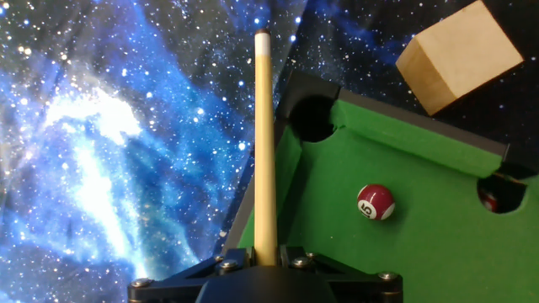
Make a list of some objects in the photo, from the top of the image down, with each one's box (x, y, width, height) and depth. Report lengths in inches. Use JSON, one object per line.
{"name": "wooden block", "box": [396, 1, 127, 114], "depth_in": 11.1}
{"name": "green mini pool table", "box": [225, 72, 314, 231], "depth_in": 11.2}
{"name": "red billiard ball", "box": [357, 184, 38, 37], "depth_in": 10.0}
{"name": "red billiard ball", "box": [479, 190, 19, 23], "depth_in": 11.5}

